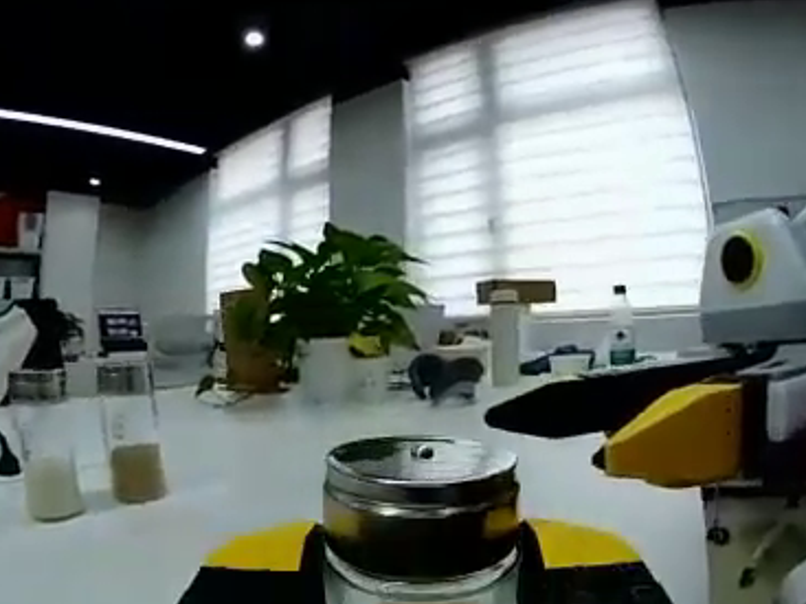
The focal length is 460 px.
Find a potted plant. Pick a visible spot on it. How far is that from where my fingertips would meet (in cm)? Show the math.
Where the fingertips would meet: pixel (415, 499), depth ≈ 12.4 cm
Potted plant: pixel (339, 291), depth ≈ 89.0 cm
Forward = object depth − fingertip depth = 89.0 − 12.4 = 76.6 cm
Right of the fingertips ≈ -16.4 cm
Down from the fingertips ≈ -11.0 cm
Straight-line distance = √(forward² + right² + down²) = √(76.6² + (-16.4)² + (-11.0)²) = 79.1 cm
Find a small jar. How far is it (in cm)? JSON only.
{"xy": [126, 381], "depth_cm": 33.8}
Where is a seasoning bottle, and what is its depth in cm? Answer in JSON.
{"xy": [42, 411], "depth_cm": 26.6}
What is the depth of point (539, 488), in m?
0.385
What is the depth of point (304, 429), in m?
0.673
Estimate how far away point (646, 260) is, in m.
2.082
